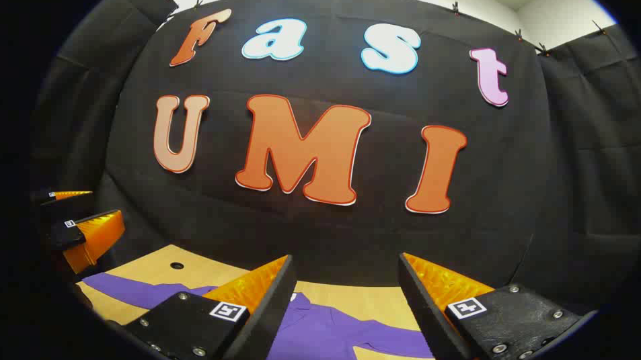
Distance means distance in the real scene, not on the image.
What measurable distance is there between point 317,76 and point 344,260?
0.647 meters

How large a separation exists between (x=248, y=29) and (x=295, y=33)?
17.8 centimetres

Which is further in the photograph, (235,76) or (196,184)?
(196,184)

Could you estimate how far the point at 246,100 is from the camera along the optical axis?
54.7 centimetres

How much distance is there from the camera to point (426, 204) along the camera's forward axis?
596 millimetres

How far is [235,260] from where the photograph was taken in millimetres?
697

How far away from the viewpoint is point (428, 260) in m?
0.653

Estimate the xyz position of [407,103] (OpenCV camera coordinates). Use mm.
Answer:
(242, -241, 532)

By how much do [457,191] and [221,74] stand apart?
2.811 feet

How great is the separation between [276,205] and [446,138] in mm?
545

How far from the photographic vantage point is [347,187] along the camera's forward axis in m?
0.581

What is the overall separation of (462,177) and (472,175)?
0.143 ft

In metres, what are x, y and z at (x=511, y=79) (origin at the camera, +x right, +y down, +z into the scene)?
(0.712, -0.420, 0.479)

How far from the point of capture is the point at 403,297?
63.1 centimetres

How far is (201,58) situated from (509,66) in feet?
3.758

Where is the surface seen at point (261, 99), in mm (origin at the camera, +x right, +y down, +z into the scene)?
(-168, -247, 537)

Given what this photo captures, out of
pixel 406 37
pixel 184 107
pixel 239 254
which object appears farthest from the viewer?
pixel 239 254

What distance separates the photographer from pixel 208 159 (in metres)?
0.586

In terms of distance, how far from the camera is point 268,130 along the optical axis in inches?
21.65

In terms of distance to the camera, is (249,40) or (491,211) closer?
(249,40)

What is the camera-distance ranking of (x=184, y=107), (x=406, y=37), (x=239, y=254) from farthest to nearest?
(x=239, y=254), (x=184, y=107), (x=406, y=37)

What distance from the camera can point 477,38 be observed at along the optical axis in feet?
1.516
